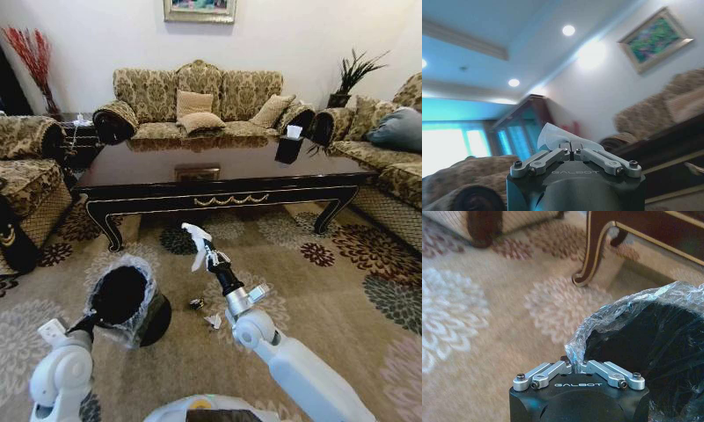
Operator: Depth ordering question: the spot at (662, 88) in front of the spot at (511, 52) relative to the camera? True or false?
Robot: True
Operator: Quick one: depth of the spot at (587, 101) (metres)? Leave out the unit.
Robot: 3.14
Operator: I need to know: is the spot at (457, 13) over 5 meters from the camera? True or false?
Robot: False
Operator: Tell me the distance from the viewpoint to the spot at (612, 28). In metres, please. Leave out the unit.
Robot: 2.95
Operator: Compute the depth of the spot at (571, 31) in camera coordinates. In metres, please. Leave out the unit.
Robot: 2.93
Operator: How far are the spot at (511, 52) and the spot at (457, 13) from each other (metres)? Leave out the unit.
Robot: 0.95
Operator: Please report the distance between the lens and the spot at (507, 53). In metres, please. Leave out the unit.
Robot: 2.93
